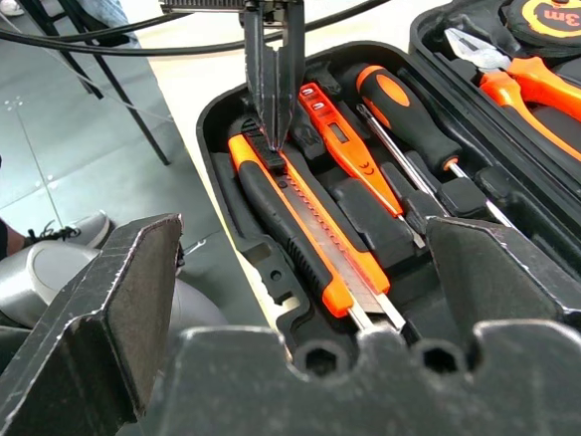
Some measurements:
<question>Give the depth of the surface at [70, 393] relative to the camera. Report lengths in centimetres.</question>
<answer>approximately 5.6 centimetres</answer>
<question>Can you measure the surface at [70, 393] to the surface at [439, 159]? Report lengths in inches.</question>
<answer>approximately 7.9 inches</answer>
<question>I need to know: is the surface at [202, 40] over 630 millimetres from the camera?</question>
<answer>no</answer>
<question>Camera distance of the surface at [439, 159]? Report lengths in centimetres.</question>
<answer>approximately 21.3 centimetres</answer>
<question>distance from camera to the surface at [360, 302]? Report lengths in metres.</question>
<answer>approximately 0.177 metres</answer>
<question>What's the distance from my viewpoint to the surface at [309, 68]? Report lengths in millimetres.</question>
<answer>approximately 250 millimetres</answer>
